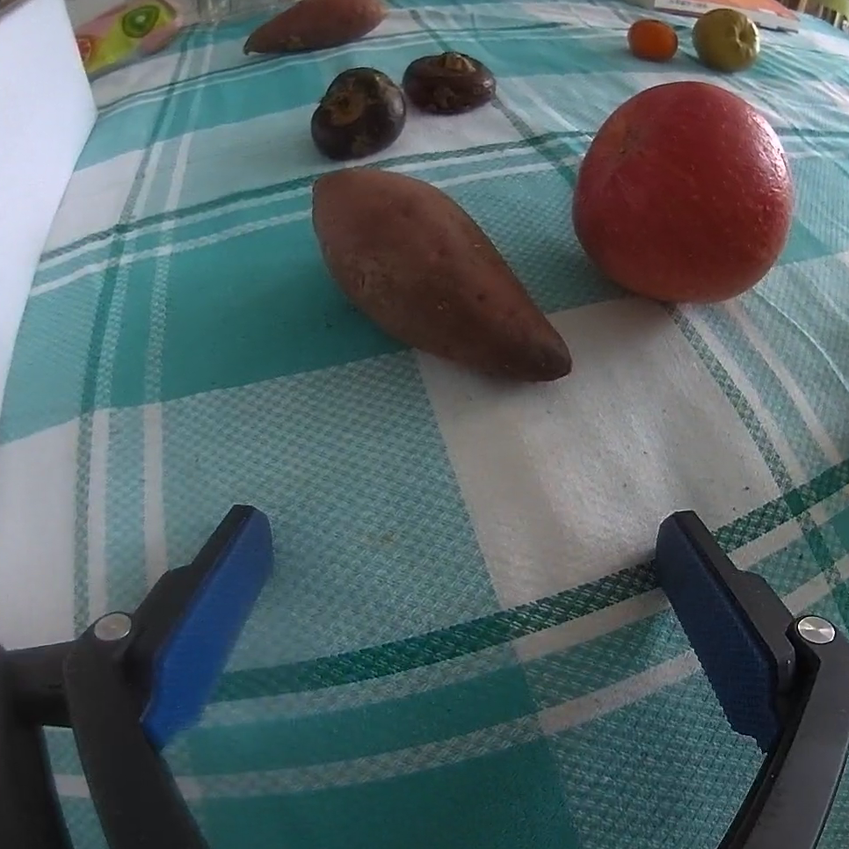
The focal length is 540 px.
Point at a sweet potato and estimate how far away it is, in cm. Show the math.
Pixel: (431, 272)
Opposite edges: (386, 333), (484, 234)
Apparent size = √((484 - 386)² + (333 - 234)²) = 139 px
Actual size ≈ 3.5 cm
Depth = focal length × actual size / apparent size = 540 × 3.5 / 139 = 13.6 cm
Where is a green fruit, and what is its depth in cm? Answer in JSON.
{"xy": [726, 38], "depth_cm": 28.2}
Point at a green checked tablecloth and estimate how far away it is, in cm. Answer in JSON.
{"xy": [378, 454], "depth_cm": 12.9}
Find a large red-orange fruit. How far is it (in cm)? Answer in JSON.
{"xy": [683, 191], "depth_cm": 12.3}
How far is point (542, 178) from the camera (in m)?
0.20
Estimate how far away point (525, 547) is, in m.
0.11
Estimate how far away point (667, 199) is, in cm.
12.5
